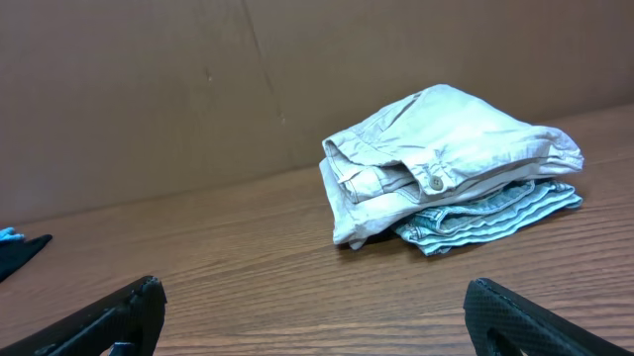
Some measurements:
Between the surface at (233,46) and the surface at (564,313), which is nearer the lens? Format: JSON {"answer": "surface at (564,313)"}
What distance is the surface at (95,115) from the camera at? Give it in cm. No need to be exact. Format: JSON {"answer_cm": 62}
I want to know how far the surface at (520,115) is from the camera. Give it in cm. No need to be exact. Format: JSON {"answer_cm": 58}
